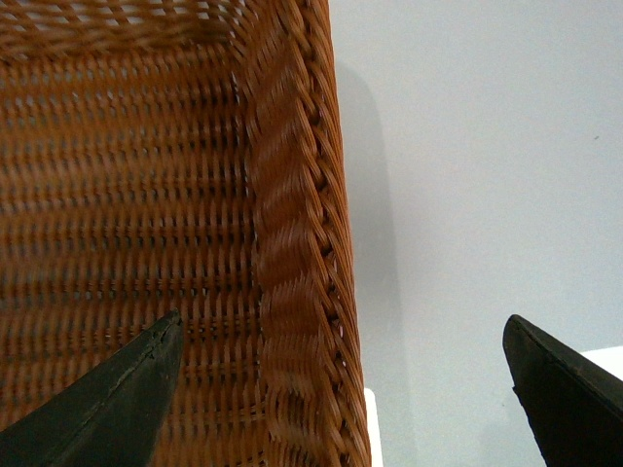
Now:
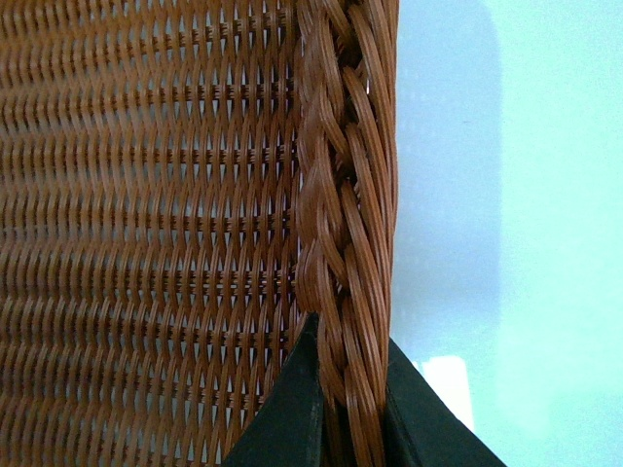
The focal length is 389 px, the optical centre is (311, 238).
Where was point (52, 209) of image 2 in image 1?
out of view
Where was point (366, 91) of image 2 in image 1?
moved
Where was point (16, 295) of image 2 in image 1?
out of view
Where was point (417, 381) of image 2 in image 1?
on the gripper
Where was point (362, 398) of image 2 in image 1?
moved
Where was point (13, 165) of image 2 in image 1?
out of view
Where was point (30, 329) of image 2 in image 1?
out of view
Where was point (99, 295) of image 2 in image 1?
out of view
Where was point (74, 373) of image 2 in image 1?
out of view
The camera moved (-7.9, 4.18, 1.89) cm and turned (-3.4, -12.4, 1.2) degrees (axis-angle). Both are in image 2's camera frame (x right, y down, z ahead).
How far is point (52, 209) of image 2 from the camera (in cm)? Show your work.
Same point in image 1: out of view, so can't triangulate
Depth by eye: about 15.9 cm
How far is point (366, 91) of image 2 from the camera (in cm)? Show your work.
Same point in image 1: it moved, so can't triangulate
Depth by eye: about 7.7 cm
